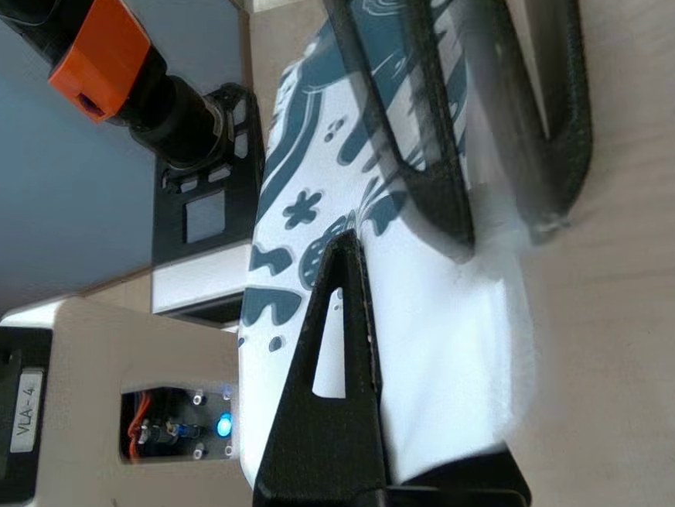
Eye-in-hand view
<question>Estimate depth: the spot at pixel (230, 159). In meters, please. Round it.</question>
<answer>0.59 m</answer>
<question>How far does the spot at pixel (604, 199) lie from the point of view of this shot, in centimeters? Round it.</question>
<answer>23 cm</answer>
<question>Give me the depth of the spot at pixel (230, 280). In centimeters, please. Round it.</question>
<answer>52 cm</answer>
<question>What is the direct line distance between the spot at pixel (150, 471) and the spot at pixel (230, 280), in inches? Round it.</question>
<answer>9 in</answer>
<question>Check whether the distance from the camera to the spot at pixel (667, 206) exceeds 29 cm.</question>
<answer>no</answer>
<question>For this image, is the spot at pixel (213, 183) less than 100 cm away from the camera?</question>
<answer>yes</answer>
